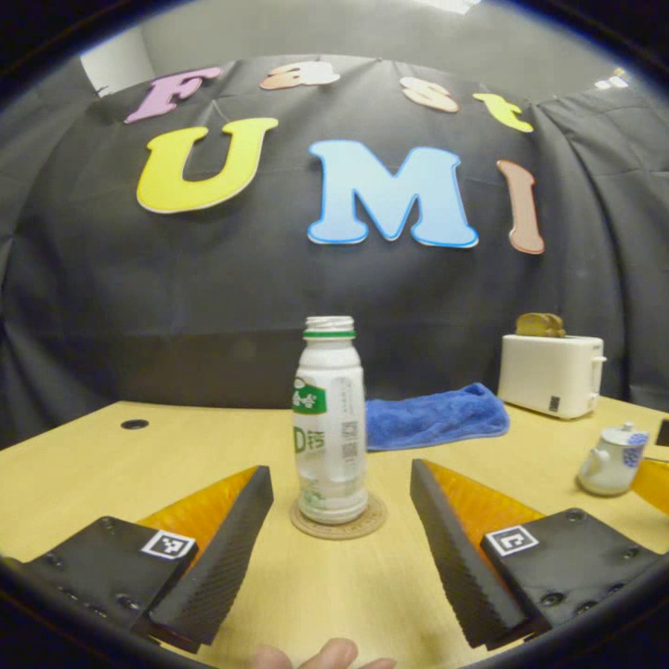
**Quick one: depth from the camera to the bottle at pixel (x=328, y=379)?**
0.226 m.

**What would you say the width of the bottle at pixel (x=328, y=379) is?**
0.058 m.

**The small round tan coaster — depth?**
0.239 m.

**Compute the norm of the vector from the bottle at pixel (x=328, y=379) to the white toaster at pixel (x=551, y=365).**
0.495 m.

